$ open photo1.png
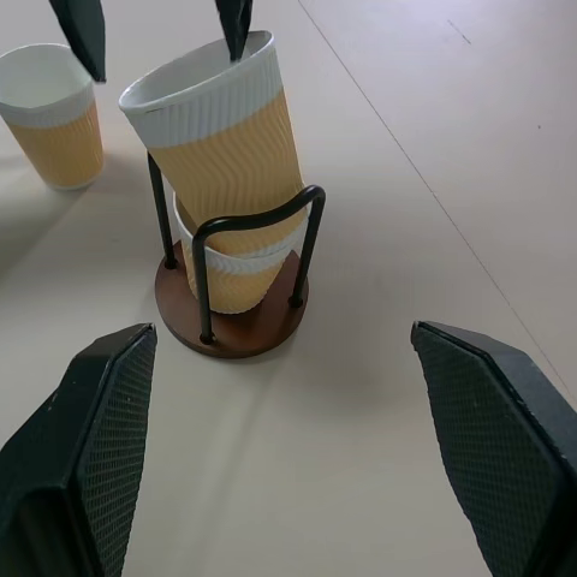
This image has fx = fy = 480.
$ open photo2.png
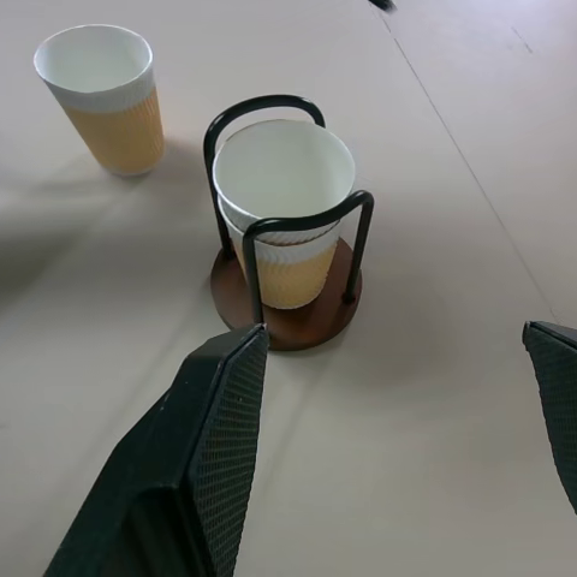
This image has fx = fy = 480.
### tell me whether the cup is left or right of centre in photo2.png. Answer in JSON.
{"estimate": "left"}

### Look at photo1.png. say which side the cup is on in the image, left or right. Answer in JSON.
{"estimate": "left"}

